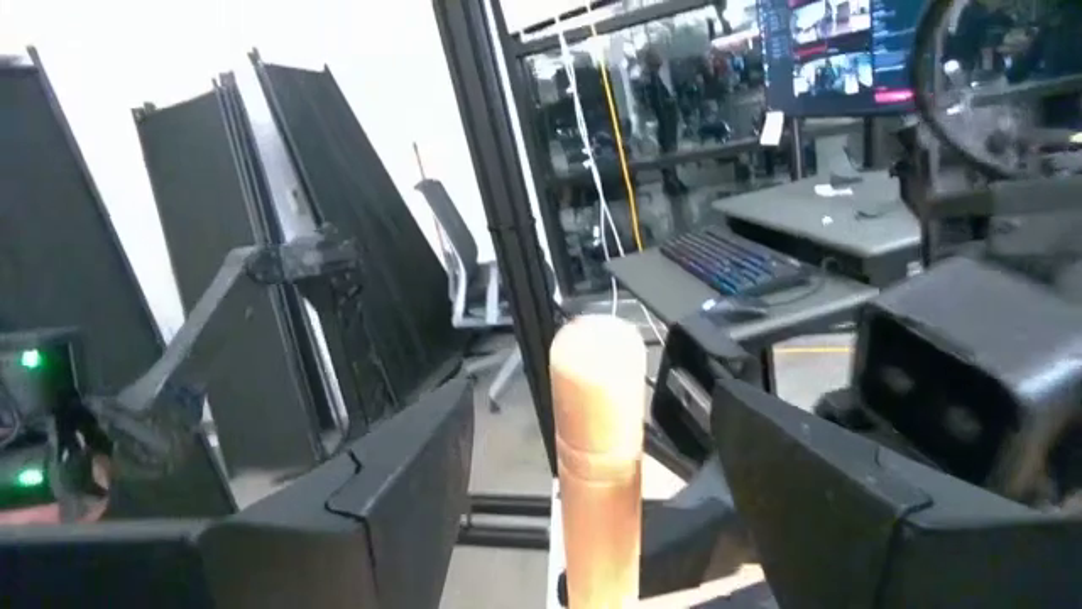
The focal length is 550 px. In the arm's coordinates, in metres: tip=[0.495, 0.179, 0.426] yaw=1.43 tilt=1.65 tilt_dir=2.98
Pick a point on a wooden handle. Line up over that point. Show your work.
Wooden handle: at (599, 349)
Where the gripper would land: (624, 478)
Gap right in the picture ≈ 0.000 m
Gap up in the picture ≈ -0.008 m (as if seen from straight overhead; perspective puts the point's pixel above the landing spot)
Picture right, in the arm's axes = (cos(yaw), sin(yaw)) = (cos(1.43), sin(1.43)) = (0.140, 0.990)
Picture up, in the arm's axes = (-sin(yaw), cos(yaw)) = (-0.990, 0.140)
Move = gap right · picture right + gap up · picture up = 0.000 · (0.140, 0.990) + (-0.008) · (-0.990, 0.140) = (0.008, -0.001) m
Goal = tip + move = (0.495, 0.179) + (0.008, -0.001) = (0.503, 0.178) m
Distance to move = √(0.008² + (-0.001)²) = 0.008 m
Lined up before the move (within 0.02 m)? 0.008 < 0.02, so yes
